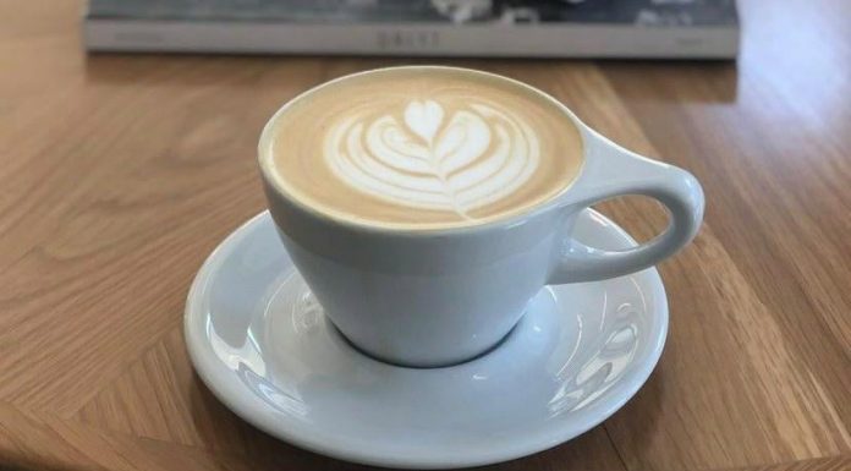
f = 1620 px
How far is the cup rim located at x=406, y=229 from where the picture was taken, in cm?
About 44 centimetres.
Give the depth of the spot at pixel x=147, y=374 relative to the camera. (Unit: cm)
About 48 centimetres.
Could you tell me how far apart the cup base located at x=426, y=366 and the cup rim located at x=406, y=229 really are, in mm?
About 63 millimetres.
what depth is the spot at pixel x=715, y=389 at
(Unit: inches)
About 19 inches.
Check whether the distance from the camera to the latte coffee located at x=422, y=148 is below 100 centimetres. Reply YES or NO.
YES.
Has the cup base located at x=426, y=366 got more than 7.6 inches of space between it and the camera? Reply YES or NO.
YES.
